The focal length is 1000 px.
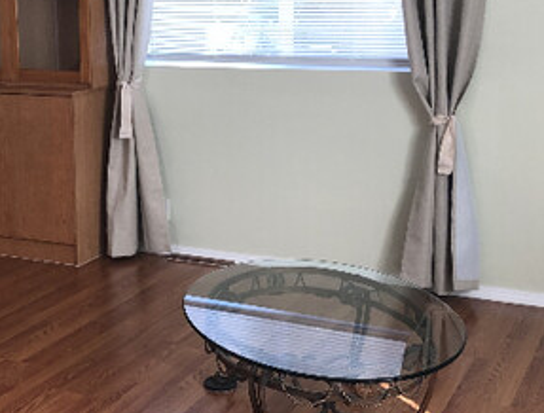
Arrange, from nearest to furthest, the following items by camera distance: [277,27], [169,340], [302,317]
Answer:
[302,317] < [169,340] < [277,27]

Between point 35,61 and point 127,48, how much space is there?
1.60 ft

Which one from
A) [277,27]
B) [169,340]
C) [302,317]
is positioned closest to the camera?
[302,317]

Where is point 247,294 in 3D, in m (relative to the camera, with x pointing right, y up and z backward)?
(-0.08, -0.29, -3.34)

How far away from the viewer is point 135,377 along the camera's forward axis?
348cm

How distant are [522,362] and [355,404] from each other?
2.45 feet

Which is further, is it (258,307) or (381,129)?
(381,129)

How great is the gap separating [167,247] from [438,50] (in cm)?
163

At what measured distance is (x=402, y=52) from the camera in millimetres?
4367

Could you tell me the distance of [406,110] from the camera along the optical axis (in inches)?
172

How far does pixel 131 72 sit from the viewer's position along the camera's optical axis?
4.73m

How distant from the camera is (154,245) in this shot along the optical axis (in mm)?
4883

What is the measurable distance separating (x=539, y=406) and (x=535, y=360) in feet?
1.30

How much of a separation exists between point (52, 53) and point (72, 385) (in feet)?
6.42

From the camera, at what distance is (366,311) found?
3205mm

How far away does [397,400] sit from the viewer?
3368mm

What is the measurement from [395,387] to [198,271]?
189 centimetres

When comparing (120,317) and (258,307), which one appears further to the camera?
(120,317)

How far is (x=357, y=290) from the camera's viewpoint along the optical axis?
3365mm

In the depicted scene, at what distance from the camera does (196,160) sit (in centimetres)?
481

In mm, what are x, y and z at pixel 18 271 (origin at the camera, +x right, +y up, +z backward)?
(-1192, -310, -4648)

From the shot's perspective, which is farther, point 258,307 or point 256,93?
point 256,93

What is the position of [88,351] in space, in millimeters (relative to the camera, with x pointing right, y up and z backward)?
(-680, -536, -3703)
